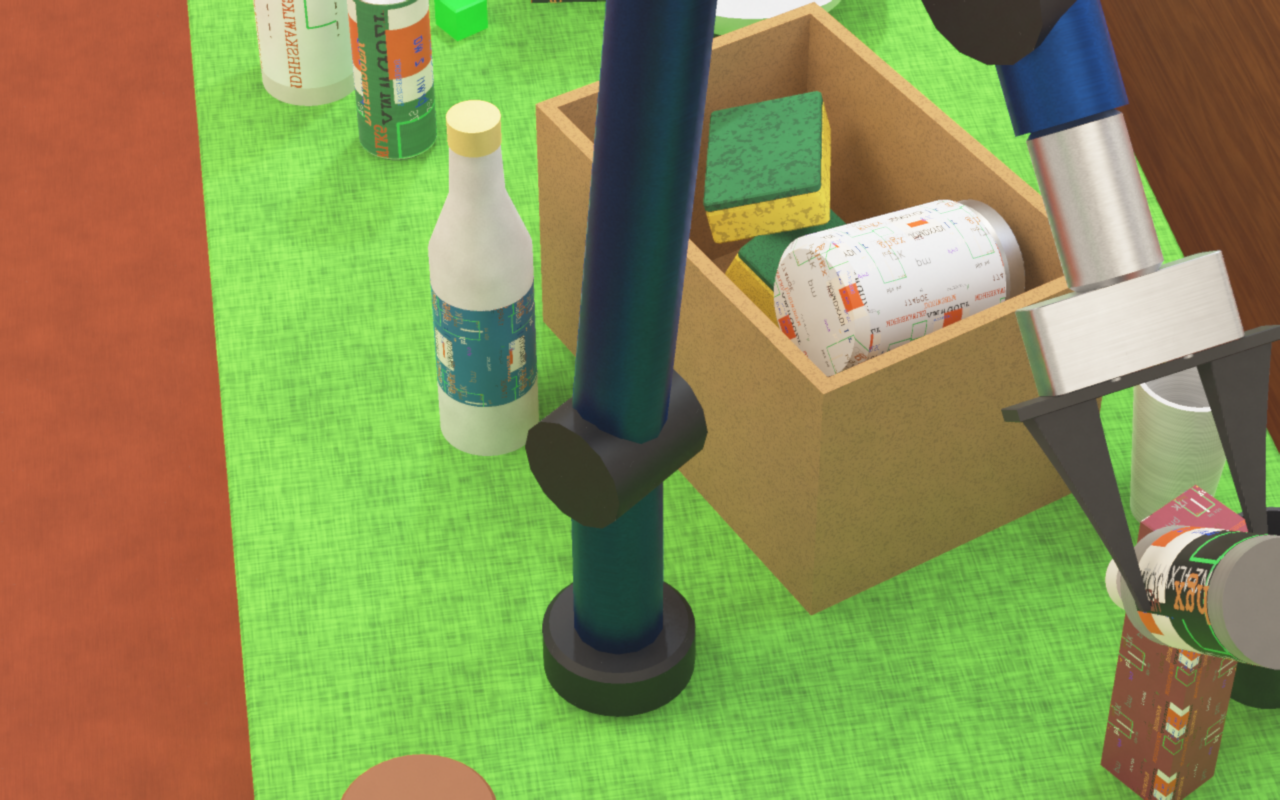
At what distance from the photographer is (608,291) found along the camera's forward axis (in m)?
1.348

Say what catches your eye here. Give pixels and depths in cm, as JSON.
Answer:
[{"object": "bottle", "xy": [482, 295], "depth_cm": 160.9}]

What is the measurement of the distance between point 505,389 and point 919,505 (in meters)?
0.256

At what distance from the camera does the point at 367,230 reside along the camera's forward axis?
1.852 metres

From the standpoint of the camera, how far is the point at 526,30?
2019mm

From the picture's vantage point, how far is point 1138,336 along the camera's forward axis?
1.191m

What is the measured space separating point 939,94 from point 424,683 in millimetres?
635

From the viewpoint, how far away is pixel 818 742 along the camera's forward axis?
5.014 feet

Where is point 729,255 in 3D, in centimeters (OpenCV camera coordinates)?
(5.8, -9.4, 182.8)

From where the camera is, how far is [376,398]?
1732 mm

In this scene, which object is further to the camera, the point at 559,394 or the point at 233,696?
the point at 233,696

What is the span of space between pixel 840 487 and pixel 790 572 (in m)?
0.082

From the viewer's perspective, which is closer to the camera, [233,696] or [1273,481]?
[1273,481]

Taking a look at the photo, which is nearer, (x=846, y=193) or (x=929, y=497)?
(x=929, y=497)

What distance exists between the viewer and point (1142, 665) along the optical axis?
4.735 ft

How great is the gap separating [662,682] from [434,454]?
0.246 m

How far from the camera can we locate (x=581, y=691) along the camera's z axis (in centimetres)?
153.1

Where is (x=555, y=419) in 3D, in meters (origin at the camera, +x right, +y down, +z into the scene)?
(-0.043, 0.010, 1.424)
